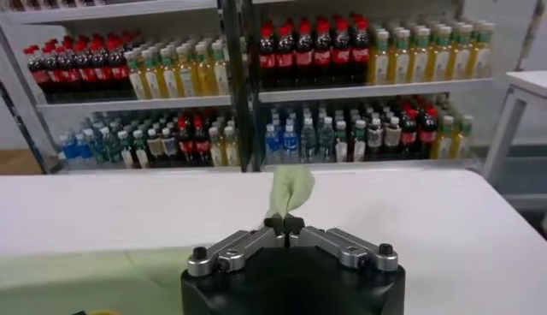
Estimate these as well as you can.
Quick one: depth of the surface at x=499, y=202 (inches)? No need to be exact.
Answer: roughly 15 inches
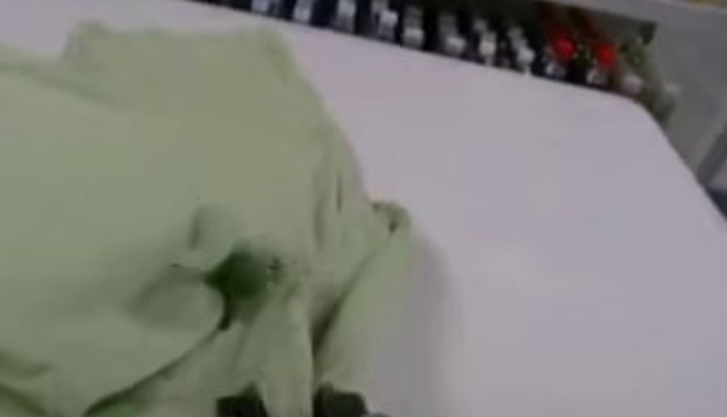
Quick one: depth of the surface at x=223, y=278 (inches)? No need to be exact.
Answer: roughly 11 inches
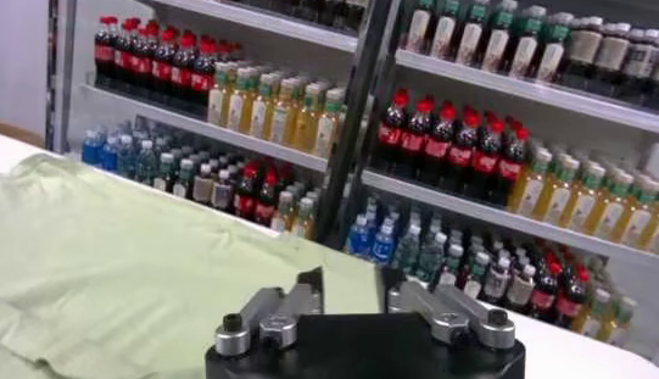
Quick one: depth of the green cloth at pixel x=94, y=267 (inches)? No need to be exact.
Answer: roughly 15 inches
